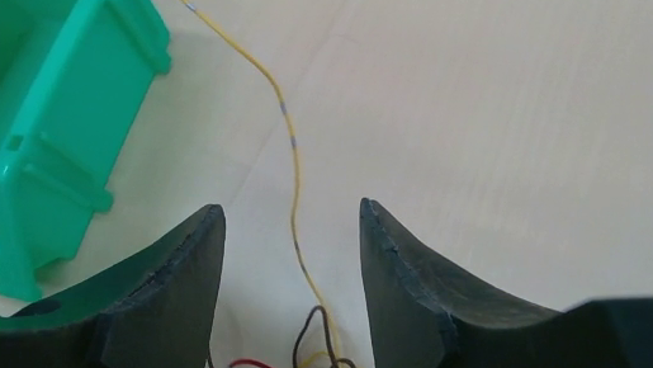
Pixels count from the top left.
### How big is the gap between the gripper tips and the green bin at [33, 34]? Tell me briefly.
Around 26.7 centimeters, I'd say.

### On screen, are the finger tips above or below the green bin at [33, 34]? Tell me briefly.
In the picture, the finger tips are below the green bin at [33, 34].

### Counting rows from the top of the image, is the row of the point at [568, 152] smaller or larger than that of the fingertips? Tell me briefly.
The row number is smaller for the point at [568, 152].

